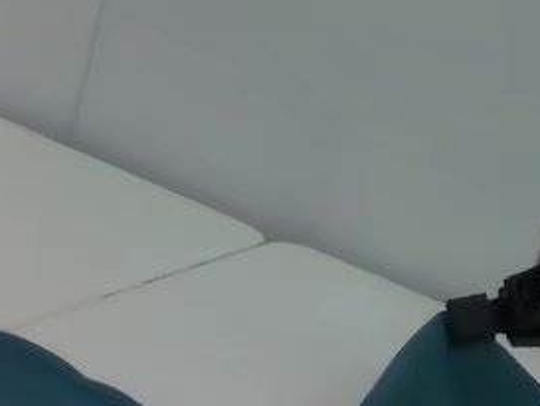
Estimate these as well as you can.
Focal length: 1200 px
The camera is separated from the spot at (250,258) by 826 mm.
The z-distance from the camera to the spot at (192,349) is 650 mm.
From the lens, the spot at (24,349) is about 573 mm away.
From the lens, the spot at (204,137) is about 930 mm away.
